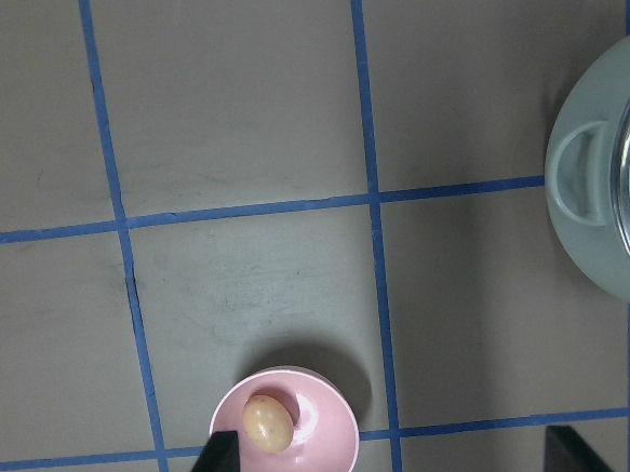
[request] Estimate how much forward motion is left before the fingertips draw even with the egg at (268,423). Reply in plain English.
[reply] Moving straight along its axis, the tool tip reaches the level of the egg at (268,423) after 11.5in.
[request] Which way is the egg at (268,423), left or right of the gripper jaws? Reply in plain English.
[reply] The egg at (268,423) is positioned to the gripper's left.
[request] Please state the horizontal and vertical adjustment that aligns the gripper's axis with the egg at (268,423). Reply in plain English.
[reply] To line the gripper up with the egg at (268,423) in its own frame, it should move 3.4in to the left and 5.0in down.
